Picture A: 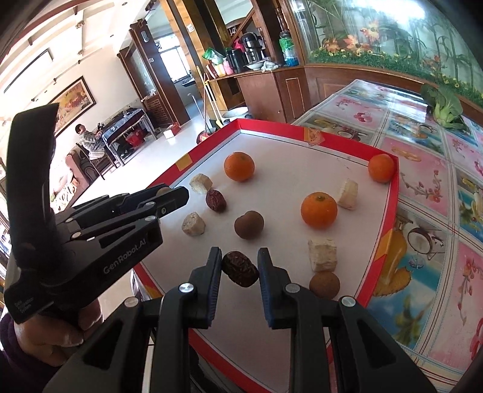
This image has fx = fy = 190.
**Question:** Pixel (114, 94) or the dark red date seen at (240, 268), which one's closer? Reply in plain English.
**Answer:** The dark red date seen at (240, 268), by the look of it.

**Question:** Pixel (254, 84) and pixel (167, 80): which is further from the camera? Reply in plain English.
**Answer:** Probably pixel (167, 80).

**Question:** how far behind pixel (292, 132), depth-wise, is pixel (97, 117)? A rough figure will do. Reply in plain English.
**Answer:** Something like 2.85 m.

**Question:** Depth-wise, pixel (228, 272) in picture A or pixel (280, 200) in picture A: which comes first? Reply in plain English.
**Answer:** It looks like pixel (228, 272) in picture A is nearer.

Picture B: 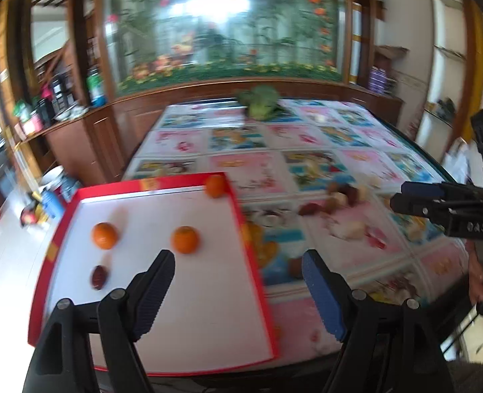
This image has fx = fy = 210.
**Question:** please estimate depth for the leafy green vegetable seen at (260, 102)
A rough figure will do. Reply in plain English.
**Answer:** It's 0.52 m away.

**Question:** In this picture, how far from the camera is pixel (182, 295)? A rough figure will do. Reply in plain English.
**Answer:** That's 0.18 m.

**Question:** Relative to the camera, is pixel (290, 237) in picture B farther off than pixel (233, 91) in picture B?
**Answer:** No.

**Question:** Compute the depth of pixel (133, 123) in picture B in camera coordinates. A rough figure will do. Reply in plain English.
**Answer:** About 1.28 m from the camera.

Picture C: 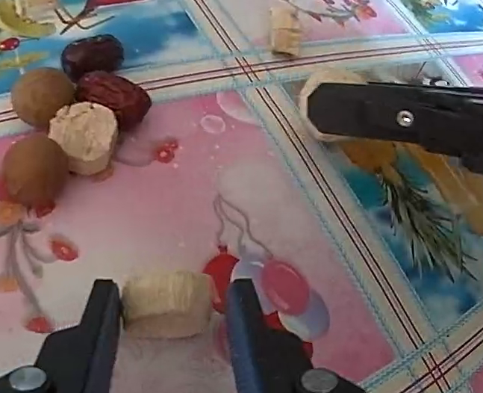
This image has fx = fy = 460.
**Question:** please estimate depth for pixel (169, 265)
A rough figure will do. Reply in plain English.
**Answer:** The camera is 0.14 m from pixel (169, 265).

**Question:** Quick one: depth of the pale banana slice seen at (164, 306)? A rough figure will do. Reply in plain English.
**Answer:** Estimated at 0.11 m.

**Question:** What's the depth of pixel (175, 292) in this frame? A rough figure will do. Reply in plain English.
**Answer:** It's 0.11 m away.

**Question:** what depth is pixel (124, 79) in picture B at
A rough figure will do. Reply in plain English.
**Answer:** Depth: 1.11 m.

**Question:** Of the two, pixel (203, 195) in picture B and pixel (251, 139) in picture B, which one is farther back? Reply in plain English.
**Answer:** Pixel (251, 139) in picture B, by depth.

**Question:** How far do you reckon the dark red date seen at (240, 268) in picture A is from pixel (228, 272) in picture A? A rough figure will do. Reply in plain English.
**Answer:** Close to 0.01 m.

